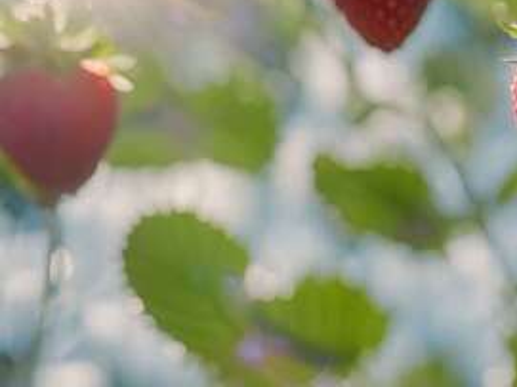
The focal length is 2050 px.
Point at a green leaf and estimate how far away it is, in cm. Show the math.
Location: (189, 285)
Opposite edges: (151, 216), (241, 374)
Apparent span = √((241 − 151)² + (374 − 216)²) = 182 px
Physical span ≈ 4.6 cm
Distance = focal length × physical span / apparent span = 2050 × 4.6 / 182 = 51.8 cm
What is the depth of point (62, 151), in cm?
49.5
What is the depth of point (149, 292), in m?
0.507
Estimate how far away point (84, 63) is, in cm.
52.5
